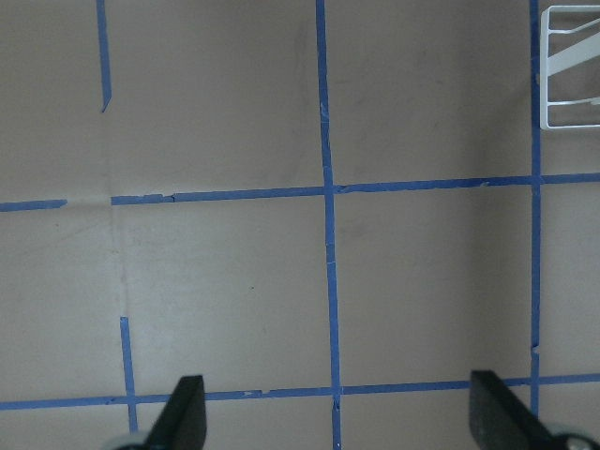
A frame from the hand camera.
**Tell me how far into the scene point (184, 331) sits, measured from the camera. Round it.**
Approx. 52 cm

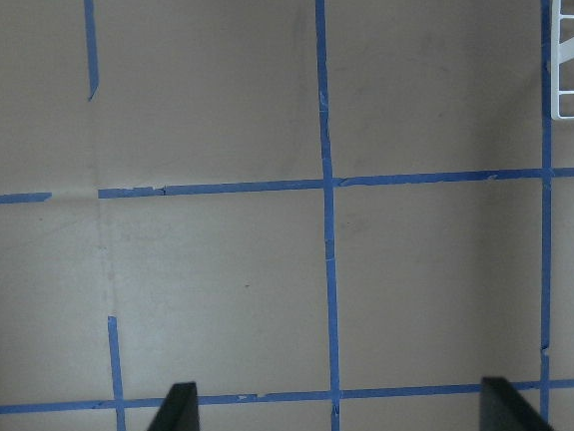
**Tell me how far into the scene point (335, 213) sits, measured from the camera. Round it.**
Approx. 51 cm

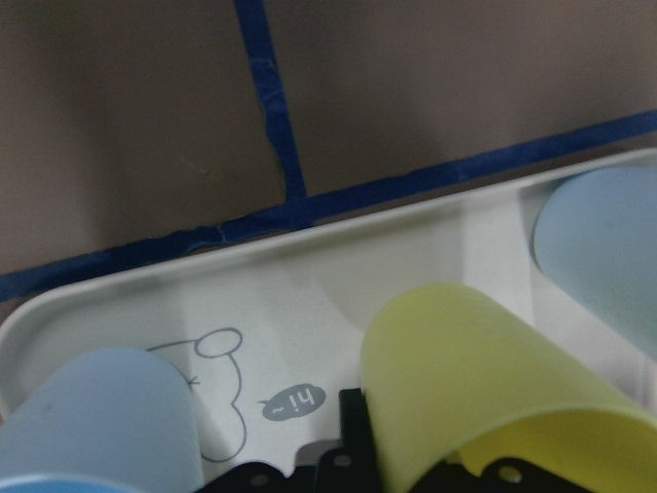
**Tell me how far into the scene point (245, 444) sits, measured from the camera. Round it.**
Approx. 21 cm

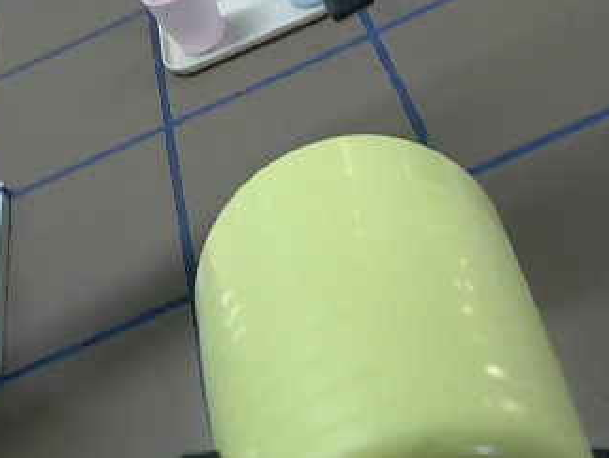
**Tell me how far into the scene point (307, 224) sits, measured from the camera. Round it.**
Approx. 16 cm

